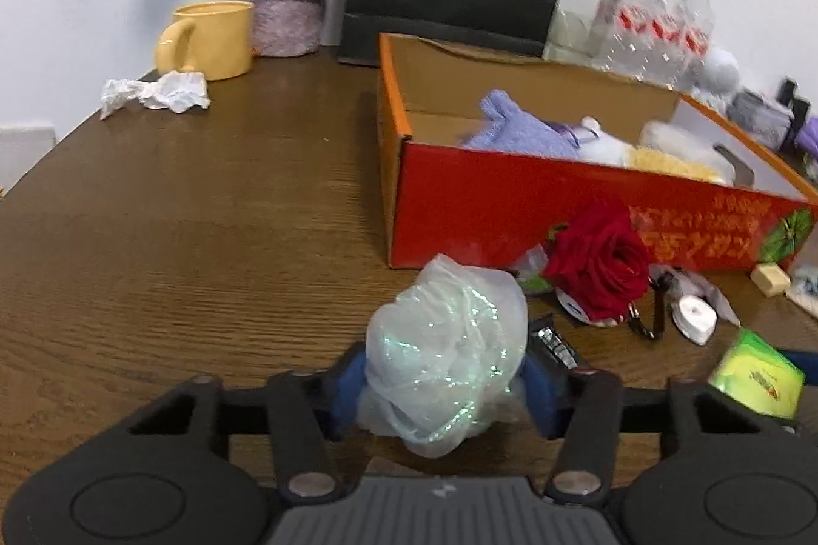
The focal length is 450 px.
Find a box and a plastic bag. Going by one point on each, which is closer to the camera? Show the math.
Box: pixel (479, 208), depth: about 21.2 cm
Plastic bag: pixel (446, 347), depth: about 12.3 cm
Depths: 12.3 < 21.2
Answer: plastic bag
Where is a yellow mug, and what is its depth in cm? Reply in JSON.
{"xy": [210, 35], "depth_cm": 38.7}
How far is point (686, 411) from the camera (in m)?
0.077
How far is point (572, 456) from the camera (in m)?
0.067
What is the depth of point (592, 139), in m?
0.301
